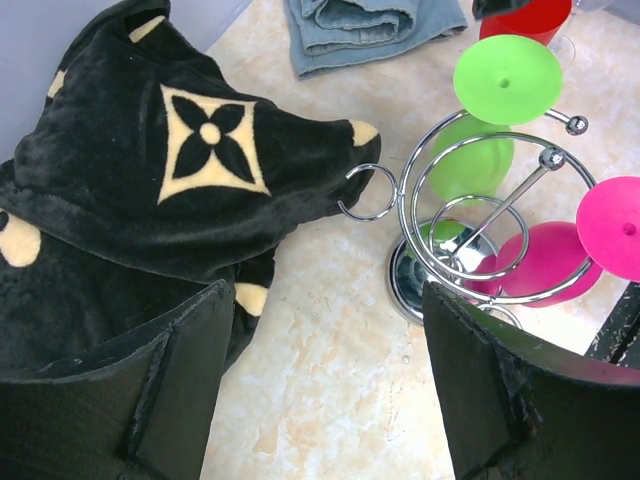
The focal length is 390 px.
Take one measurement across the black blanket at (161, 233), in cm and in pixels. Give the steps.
Actual size ~ 30.6 cm
Endpoints: (19, 145), (265, 297)
Size in pixels = sqrt((265 - 19)**2 + (297 - 145)**2) = 289 px
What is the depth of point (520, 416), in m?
0.073
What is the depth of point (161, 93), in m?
0.393
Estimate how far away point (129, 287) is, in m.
0.357
